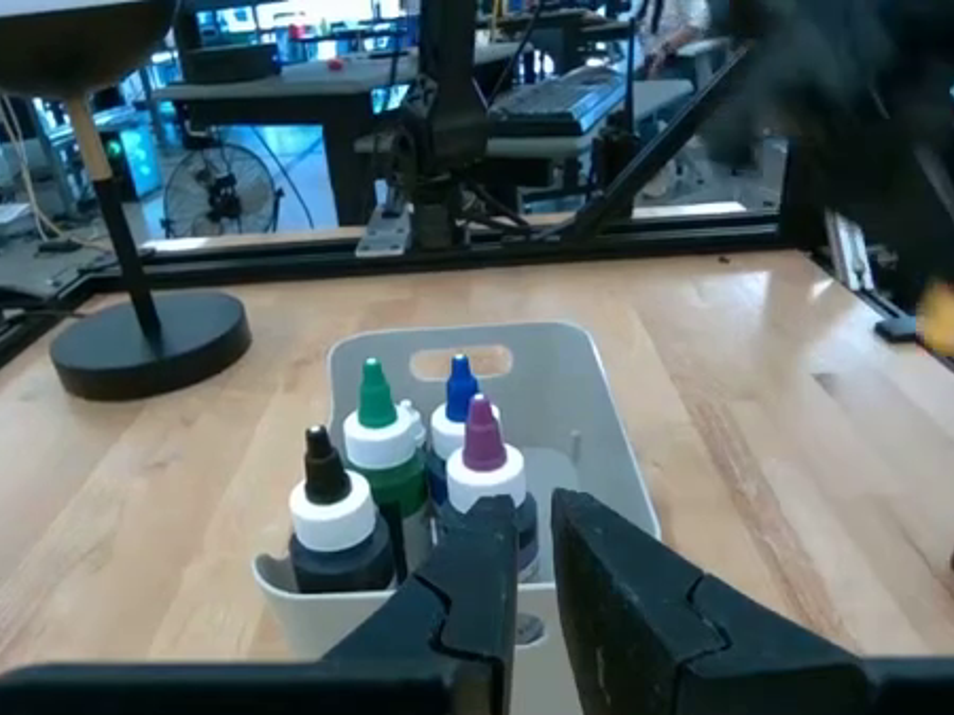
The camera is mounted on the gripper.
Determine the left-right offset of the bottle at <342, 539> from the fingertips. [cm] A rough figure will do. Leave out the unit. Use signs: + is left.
+5
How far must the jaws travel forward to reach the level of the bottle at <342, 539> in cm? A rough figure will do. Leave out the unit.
11
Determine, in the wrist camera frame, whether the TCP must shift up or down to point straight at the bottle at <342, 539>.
down
